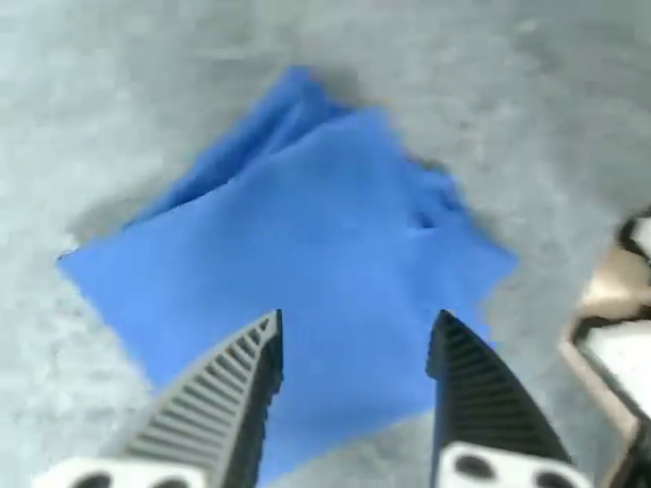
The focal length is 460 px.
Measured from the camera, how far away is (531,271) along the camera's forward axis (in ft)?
0.675

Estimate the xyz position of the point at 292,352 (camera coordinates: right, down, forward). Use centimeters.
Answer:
(-1.1, 5.4, 22.6)

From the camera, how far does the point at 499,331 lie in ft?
0.716

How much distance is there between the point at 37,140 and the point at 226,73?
8.5 cm

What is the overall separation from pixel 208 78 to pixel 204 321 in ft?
0.362

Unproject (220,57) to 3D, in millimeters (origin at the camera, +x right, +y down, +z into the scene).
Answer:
(-36, -70, 176)

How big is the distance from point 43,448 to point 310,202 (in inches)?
8.26

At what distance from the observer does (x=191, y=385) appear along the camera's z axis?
0.098 m

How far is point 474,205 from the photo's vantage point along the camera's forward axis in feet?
0.640

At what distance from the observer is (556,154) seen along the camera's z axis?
0.186 m

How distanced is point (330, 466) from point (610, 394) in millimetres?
148

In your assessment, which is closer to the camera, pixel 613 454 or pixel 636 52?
pixel 636 52

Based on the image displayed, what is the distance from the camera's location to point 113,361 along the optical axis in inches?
9.19

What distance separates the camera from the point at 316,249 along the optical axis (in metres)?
0.205

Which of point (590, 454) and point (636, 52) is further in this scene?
point (590, 454)

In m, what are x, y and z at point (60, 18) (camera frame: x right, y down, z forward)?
(-0.095, -0.083, 0.173)

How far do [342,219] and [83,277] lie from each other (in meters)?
0.121

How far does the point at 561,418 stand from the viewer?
0.774ft

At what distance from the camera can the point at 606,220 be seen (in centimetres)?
19.5

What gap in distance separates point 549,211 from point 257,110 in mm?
128
